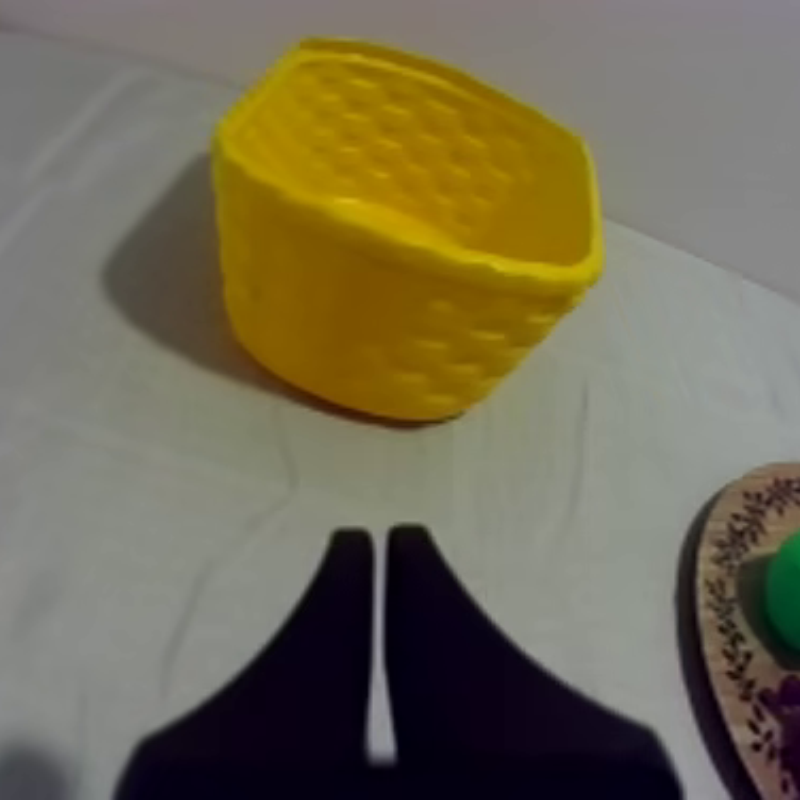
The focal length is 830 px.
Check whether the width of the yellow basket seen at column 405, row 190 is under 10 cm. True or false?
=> False
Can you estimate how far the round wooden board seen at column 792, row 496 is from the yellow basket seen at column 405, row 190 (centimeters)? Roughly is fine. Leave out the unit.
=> 33
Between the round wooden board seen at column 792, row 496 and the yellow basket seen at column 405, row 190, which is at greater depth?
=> yellow basket
